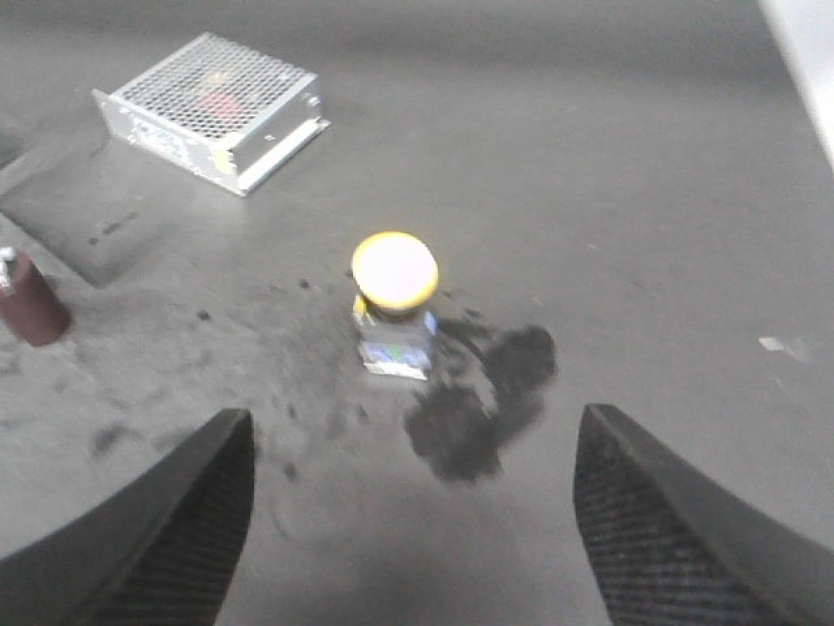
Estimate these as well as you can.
Input: what's the side-to-side gap from the fingers to the yellow button
Use a full sentence.
Output: Lining my fingers up with the yellow button takes a sideways move of 0.8 centimetres to the left.
Input: Tell me how much farther the gripper must advance to line up with the yellow button. Use a full sentence.
Output: For the fingertips to be even with the yellow button, the arm must advance 18.9 centimetres.
